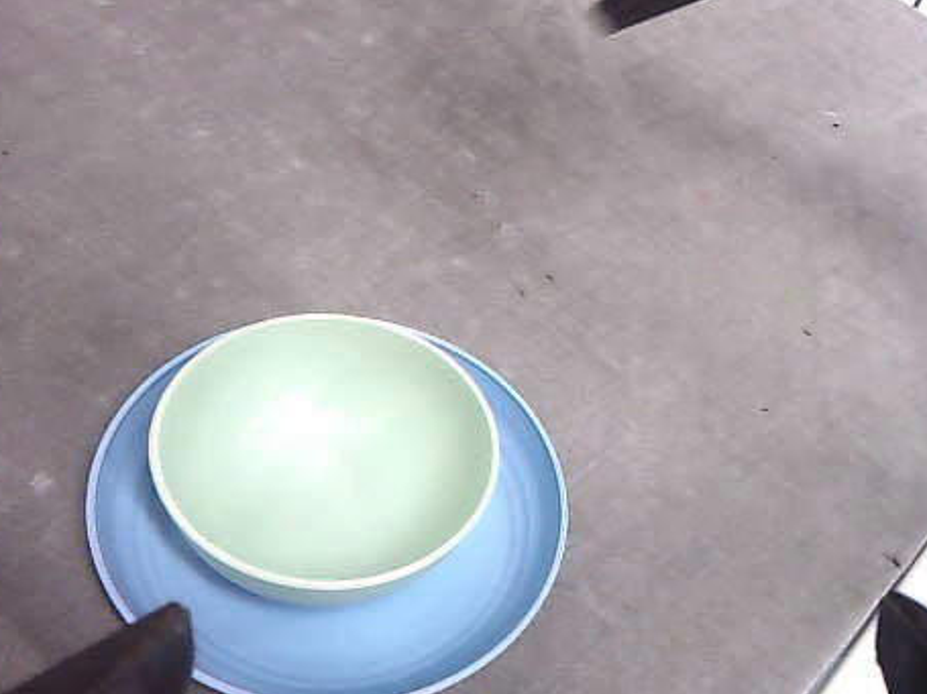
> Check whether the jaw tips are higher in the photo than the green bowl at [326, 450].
No.
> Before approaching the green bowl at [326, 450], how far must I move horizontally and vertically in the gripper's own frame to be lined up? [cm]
10.1 centimetres left; 10.2 centimetres down.
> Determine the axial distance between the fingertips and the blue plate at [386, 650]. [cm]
21.7 centimetres.
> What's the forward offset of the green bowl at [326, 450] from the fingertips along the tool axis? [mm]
293 millimetres.
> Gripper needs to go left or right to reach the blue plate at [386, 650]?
Left.
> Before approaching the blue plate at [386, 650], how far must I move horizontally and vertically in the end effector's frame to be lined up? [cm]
6.4 centimetres left; 15.9 centimetres down.
